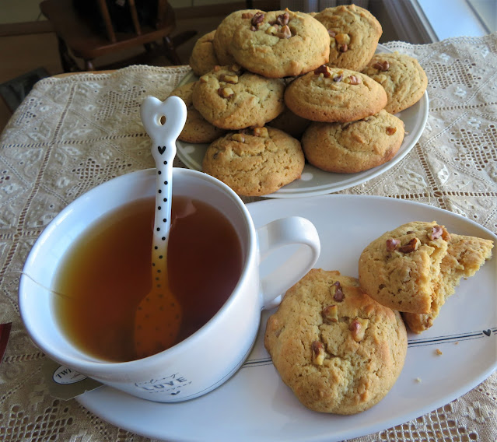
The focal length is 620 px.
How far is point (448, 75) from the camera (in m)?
0.541
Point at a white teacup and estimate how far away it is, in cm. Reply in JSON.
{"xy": [208, 341], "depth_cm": 27.5}
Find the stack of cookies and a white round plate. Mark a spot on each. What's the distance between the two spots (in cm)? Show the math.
Stack of cookies: pixel (295, 96), depth ≈ 43.3 cm
White round plate: pixel (316, 175), depth ≈ 43.7 cm
Gap in the image plane ≈ 5.8 cm
Depth gap = 43.7 − 43.3 = 0.4 cm
Distance = √(gap in the image plane² + depth gap²) = √(5.8² + 0.4²) = 5.8 cm
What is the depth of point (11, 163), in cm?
50.5
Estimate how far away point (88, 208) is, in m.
0.322
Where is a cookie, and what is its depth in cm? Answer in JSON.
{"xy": [336, 343], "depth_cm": 31.2}
